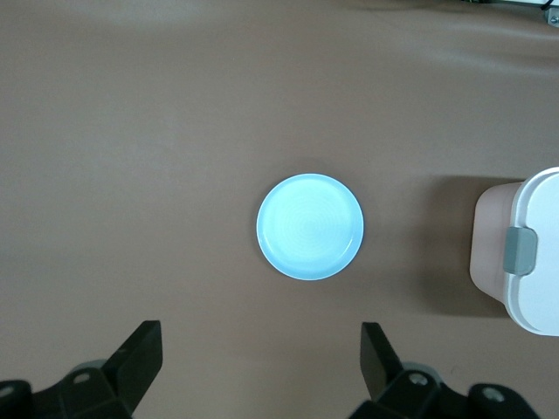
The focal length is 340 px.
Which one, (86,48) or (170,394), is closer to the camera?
(86,48)

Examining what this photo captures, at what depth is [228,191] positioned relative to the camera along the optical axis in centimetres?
59.6

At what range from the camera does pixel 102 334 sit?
23.74 inches

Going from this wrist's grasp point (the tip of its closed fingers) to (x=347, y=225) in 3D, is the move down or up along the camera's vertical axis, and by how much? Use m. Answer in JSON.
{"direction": "up", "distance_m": 0.040}

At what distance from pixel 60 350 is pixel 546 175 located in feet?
2.721

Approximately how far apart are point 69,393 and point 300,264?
51.5 cm

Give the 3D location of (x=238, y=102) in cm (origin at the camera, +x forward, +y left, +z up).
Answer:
(58.7, 7.5, 19.3)

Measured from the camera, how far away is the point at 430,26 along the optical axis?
1.940 ft

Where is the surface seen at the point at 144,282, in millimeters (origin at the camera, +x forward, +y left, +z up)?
(600, 245, -123)

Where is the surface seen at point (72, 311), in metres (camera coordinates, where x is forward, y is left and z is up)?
(0.599, 0.375, -0.175)

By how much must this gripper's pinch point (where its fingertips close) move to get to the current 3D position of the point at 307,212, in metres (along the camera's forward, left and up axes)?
(0.435, -0.055, 0.064)

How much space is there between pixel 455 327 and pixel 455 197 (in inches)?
9.55

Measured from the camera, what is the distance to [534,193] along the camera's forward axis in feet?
1.499

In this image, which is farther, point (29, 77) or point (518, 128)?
point (518, 128)

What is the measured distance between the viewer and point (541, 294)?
467 millimetres

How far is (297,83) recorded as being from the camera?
0.589 m

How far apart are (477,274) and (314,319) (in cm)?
29.7

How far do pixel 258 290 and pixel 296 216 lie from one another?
0.148 metres

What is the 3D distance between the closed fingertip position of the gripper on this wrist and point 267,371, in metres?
0.508

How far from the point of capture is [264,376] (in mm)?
619

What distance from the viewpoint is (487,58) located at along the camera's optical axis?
0.598 metres

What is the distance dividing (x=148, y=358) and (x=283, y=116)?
51.1 centimetres

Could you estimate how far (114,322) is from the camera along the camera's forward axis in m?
0.602

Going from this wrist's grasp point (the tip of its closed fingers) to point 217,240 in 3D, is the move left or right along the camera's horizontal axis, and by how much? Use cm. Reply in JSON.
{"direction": "left", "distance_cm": 10.5}
